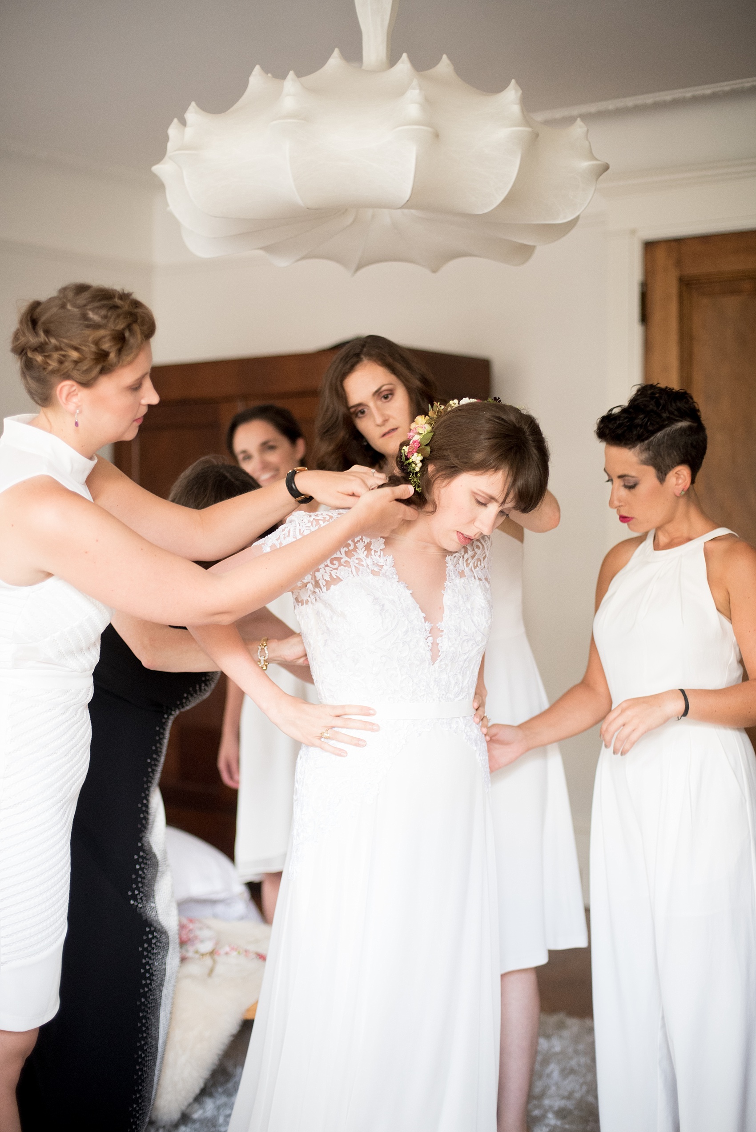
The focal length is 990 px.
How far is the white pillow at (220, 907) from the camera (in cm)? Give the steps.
Endpoints: (177, 904), (258, 908)
Actual span ≈ 24.7 cm
Span in pixels = √((258 - 177)² + (908 - 904)²) = 81 px
Depth = focal length × actual span / span in pixels = 990 × 24.7 / 81 = 301.9 cm
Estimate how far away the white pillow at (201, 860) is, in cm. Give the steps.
Endpoints: (173, 888), (245, 889)
Actual span ≈ 22.0 cm
Span in pixels = √((245 - 173)² + (889 - 888)²) = 72 px
Depth = focal length × actual span / span in pixels = 990 × 22.0 / 72 = 302.5 cm
